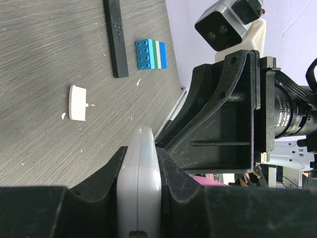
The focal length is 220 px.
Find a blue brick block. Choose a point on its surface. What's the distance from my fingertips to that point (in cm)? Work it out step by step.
Where the fingertips would meet: at (139, 149), depth ≈ 14.9 cm
Blue brick block: at (150, 54), depth ≈ 48.1 cm
Ahead = object depth - fingertip depth = 48.1 - 14.9 = 33.2 cm
Right of the fingertips ≈ 1.7 cm
Down from the fingertips ≈ -16.7 cm
Straight-line distance = sqrt(ahead^2 + right^2 + down^2) = sqrt(33.2^2 + 1.7^2 + (-16.7)^2) = 37.2 cm
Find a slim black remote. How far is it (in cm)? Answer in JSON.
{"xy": [115, 38], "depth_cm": 39.4}
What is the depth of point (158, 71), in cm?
59.9
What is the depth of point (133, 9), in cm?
48.0
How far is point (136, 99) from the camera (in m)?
0.48
